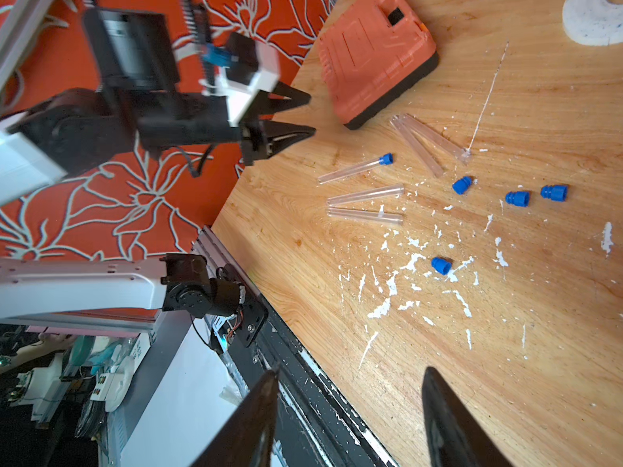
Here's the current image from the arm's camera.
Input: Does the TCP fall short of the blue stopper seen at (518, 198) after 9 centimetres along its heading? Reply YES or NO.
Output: YES
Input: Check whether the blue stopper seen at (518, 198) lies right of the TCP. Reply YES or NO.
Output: YES
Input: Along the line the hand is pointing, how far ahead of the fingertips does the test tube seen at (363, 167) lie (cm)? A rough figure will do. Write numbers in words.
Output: forty centimetres
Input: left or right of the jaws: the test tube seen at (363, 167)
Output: right
